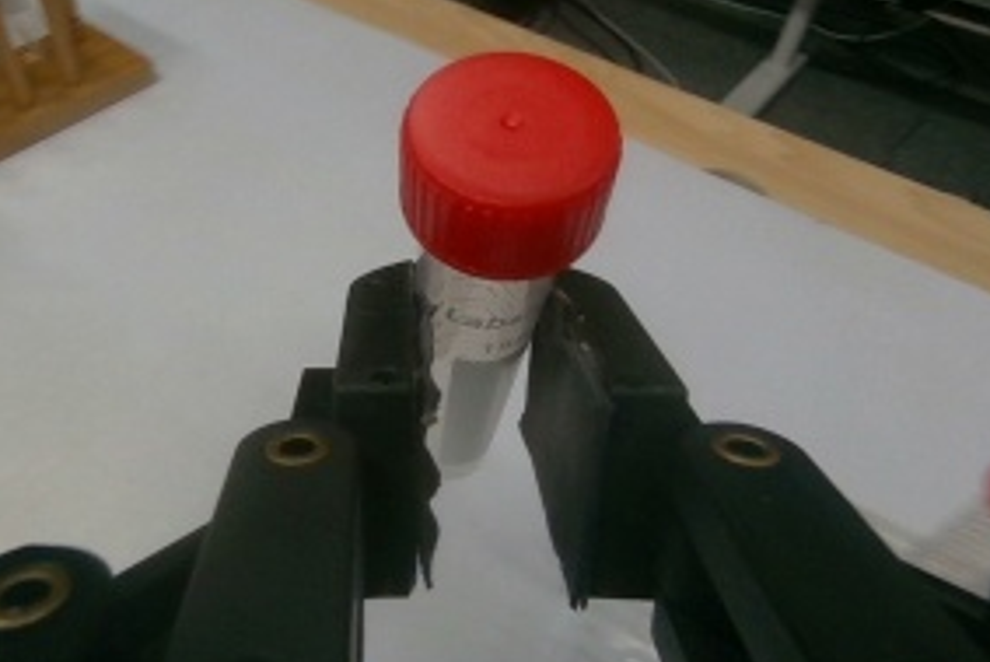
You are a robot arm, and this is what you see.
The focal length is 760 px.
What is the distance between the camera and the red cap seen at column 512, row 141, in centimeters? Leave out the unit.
7.3
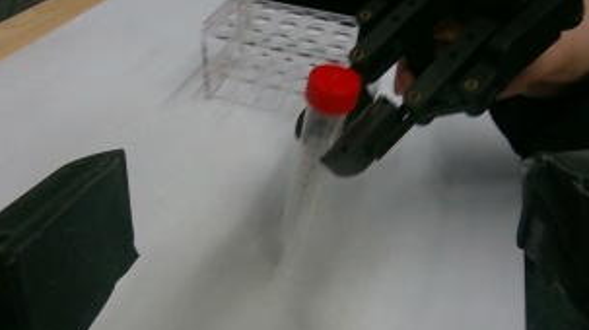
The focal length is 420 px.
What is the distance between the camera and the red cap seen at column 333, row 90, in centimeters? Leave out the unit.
16.2
